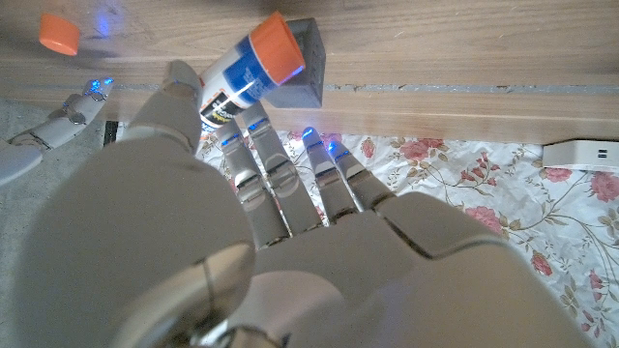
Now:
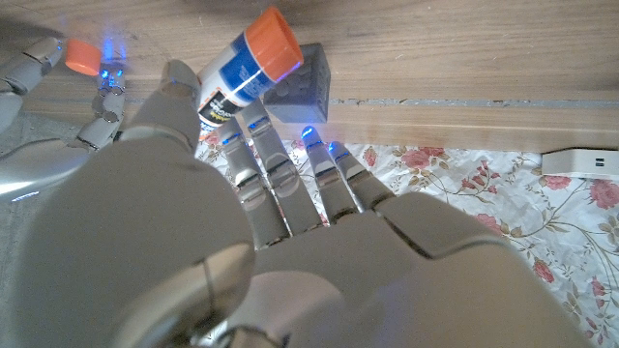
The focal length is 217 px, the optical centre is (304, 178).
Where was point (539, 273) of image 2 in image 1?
[537, 266]
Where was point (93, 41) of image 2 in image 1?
[68, 16]
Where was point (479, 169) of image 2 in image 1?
[478, 161]
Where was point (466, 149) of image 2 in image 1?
[466, 140]
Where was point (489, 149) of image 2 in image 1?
[490, 140]
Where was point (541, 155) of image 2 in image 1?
[542, 146]
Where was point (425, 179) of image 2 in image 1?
[423, 171]
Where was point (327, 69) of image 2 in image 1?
[321, 49]
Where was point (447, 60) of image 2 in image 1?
[450, 38]
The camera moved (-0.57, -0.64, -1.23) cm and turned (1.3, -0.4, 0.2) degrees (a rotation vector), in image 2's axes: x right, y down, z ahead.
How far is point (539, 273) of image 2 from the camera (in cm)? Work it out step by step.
Match in image 1: (537, 266)
Lens distortion: small, but non-square pixels can throw off triangulation
Estimated depth ≈ 43.6 cm
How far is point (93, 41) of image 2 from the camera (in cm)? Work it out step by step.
Match in image 1: (68, 16)
Lens distortion: small, but non-square pixels can throw off triangulation
Estimated depth ≈ 23.1 cm
